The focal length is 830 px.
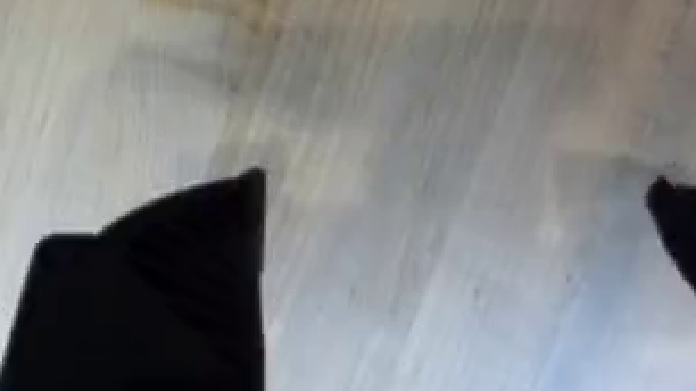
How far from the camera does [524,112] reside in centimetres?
30.4

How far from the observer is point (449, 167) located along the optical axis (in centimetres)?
30.6

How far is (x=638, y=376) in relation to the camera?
12.32 inches

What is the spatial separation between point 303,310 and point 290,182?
4.8 centimetres

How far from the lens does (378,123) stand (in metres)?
0.304

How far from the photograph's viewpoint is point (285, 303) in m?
0.310

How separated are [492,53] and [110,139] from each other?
144 mm

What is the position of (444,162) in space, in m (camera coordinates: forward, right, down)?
(0.305, 0.035, -0.012)

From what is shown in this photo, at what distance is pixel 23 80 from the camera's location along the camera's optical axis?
302 mm

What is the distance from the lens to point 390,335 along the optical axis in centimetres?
31.1

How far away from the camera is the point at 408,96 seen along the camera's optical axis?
303 mm

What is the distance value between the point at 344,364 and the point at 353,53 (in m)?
0.115

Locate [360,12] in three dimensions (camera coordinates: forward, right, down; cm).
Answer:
(30.0, 0.4, -6.6)

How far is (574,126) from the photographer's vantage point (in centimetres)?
30.4

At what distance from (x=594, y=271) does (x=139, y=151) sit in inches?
6.76

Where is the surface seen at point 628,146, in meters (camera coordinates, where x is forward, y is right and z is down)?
(0.305, 0.099, -0.018)

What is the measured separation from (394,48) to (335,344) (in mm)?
111

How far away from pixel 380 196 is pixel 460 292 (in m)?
0.045
